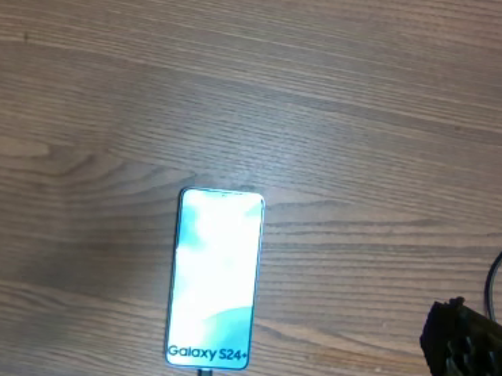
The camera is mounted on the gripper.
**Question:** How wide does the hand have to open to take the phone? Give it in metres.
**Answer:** Around 0.076 m

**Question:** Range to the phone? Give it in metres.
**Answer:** Around 0.392 m

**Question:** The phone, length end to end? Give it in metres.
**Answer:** Around 0.158 m

